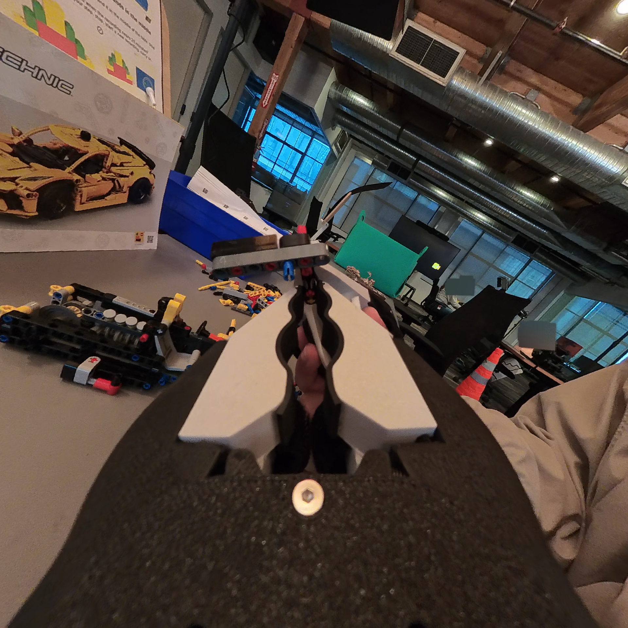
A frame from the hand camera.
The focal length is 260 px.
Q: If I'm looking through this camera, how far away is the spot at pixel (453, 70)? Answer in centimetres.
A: Roughly 263.6 centimetres
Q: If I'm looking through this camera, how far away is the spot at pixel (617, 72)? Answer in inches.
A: Roughly 99.3 inches
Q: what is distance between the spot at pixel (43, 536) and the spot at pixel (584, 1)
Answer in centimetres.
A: Roughly 416.9 centimetres
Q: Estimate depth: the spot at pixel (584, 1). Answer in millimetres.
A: Roughly 2200 millimetres
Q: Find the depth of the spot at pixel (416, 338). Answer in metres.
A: Roughly 1.094 metres
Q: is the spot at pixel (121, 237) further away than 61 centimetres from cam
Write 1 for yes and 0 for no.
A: 0
